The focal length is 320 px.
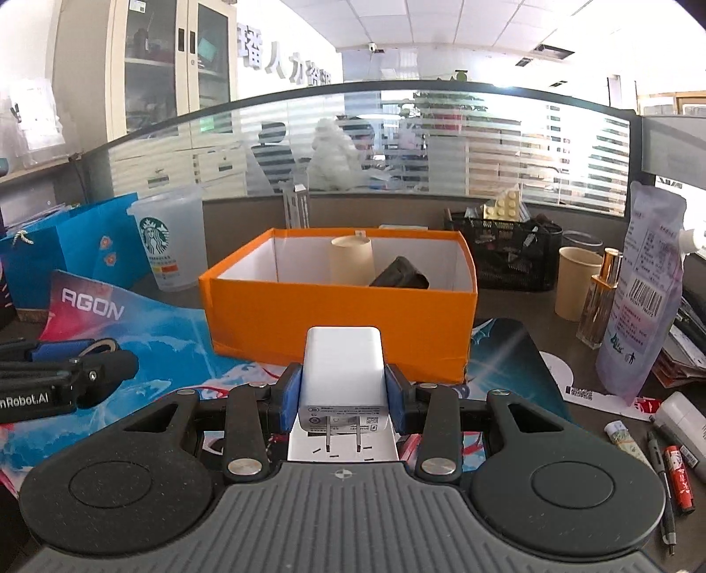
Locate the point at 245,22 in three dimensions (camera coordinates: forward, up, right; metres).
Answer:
(1.830, 2.099, -0.737)

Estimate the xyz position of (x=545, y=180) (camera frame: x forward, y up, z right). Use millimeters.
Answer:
(500, 208, 381)

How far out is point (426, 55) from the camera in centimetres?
389.2

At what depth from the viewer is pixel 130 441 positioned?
5.7cm

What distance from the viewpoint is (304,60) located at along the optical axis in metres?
2.991

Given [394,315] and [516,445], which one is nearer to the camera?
[516,445]

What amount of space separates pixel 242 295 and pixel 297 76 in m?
3.448

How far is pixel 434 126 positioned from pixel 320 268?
1.075 feet

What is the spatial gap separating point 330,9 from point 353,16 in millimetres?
357

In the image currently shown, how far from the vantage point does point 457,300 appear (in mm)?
272

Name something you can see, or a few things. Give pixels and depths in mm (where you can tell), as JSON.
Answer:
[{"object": "orange box", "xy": [339, 307], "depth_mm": 300}, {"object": "paper cup", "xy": [576, 282], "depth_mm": 370}, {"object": "white charger plug", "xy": [342, 375], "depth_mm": 124}, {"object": "beige tape roll", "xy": [352, 260], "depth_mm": 427}, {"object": "black mesh basket", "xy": [512, 256]}, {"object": "white socket panel", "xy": [340, 448]}]

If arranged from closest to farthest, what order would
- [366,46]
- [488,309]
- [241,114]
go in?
1. [488,309]
2. [241,114]
3. [366,46]

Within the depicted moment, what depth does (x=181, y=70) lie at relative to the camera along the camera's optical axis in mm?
962

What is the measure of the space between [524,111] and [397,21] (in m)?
3.891

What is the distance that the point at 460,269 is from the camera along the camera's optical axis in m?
0.411

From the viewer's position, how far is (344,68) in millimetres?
4195

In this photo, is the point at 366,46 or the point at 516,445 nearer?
the point at 516,445

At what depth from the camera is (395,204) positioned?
23.52 inches
